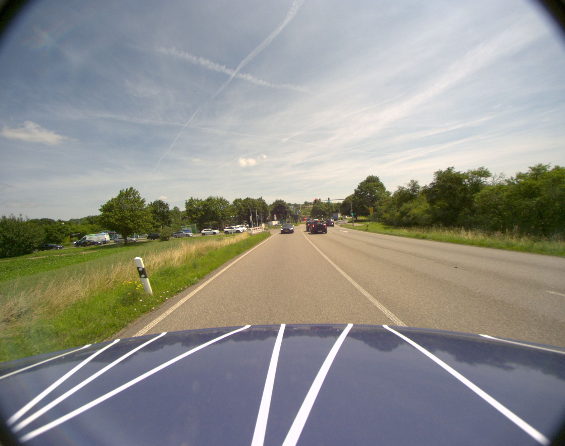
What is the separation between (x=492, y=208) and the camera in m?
17.1

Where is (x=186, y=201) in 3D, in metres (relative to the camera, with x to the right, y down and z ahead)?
(-31.28, -7.60, 64.25)

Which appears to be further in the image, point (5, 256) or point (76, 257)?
point (5, 256)

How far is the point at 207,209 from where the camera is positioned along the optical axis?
63.8 metres

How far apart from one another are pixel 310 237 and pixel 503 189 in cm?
1641

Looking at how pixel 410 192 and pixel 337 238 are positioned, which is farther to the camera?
pixel 410 192

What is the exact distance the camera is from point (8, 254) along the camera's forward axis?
104ft

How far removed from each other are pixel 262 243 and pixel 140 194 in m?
37.5

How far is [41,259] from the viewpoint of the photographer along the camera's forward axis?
24.7 m

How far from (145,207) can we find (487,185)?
1992 inches

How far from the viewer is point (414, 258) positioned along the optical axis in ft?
26.4

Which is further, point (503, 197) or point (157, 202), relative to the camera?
point (157, 202)

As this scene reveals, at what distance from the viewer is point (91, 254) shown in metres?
26.0

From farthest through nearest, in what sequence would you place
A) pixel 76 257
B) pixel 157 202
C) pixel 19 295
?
1. pixel 157 202
2. pixel 76 257
3. pixel 19 295

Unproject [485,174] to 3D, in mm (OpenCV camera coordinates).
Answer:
(19626, -4902, 19329)

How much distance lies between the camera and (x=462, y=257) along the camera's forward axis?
784 centimetres

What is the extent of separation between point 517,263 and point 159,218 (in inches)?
2663

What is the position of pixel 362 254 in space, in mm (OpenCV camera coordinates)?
(3777, 1392, 9456)

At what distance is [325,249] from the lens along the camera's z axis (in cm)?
1158

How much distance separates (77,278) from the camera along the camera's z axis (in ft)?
38.4

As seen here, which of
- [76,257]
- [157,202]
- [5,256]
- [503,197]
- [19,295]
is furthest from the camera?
[157,202]

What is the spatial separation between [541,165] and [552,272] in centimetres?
1551

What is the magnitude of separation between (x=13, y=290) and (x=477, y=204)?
33.0 metres
